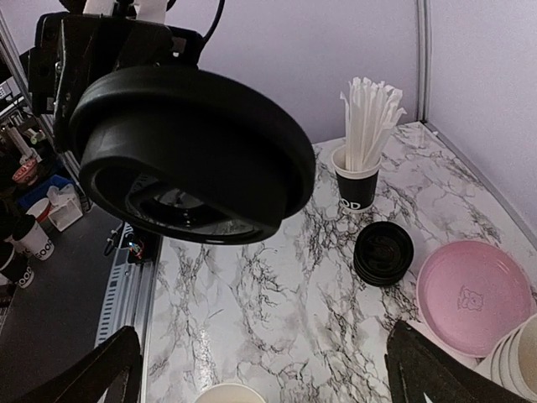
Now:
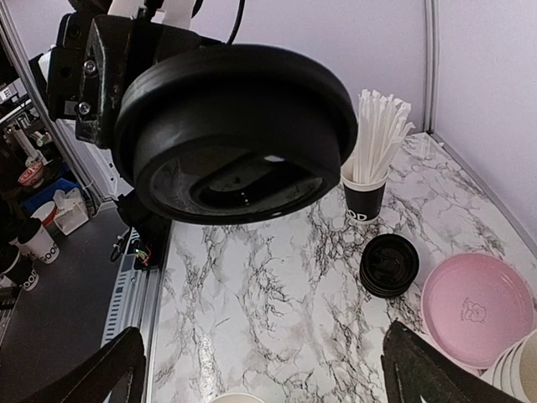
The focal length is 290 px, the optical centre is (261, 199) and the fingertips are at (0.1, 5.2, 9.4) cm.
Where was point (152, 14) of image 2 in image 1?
[126, 8]
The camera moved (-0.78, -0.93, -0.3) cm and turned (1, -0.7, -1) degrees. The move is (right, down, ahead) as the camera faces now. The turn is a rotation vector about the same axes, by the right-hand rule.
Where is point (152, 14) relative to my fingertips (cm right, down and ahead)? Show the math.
Same point in image 1: (126, 8)
Lens distortion: too large to triangulate
Depth by eye: about 13.3 cm
Right of the camera: about -6.2 cm
Down from the camera: about -10.5 cm
Offset = (right, down, depth) - fingertips = (-6.2, -10.5, 13.3) - (0.1, 5.2, 9.4) = (-6.3, -15.7, 3.9) cm
Between the fingers? no
